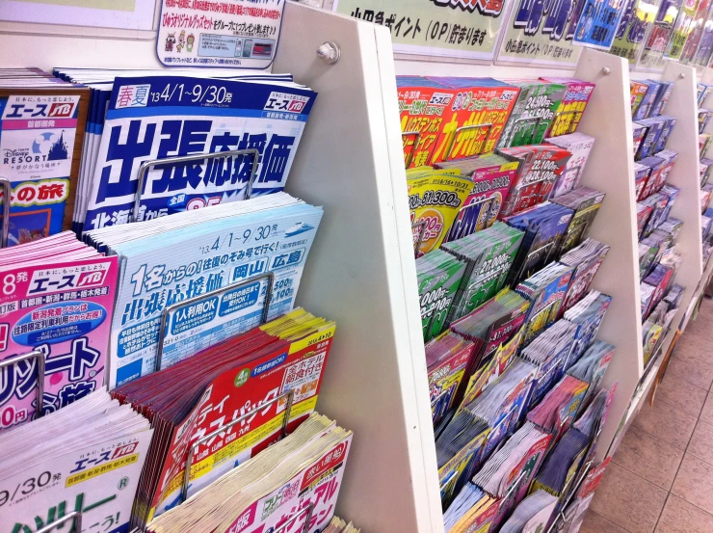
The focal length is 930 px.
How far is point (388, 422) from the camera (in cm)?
101.1
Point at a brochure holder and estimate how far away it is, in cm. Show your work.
Position in the image: (189, 160)
Endpoints: (138, 181), (259, 156)
Size in the image = √((259 − 138)² + (181 − 156)²) = 124 px
Actual size ≈ 11.1 cm
Depth = focal length × actual size ÷ size in the image = 930 × 11.1 ÷ 124 = 83.2 cm
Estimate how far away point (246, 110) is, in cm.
88.7
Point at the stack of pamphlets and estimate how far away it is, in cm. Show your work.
Position in the image: (187, 133)
Endpoints: (81, 173), (310, 108)
Size in the image = √((310 − 81)² + (173 − 108)²) = 238 px
Actual size ≈ 21.9 cm
Depth = focal length × actual size ÷ size in the image = 930 × 21.9 ÷ 238 = 85.6 cm
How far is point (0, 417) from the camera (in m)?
0.765
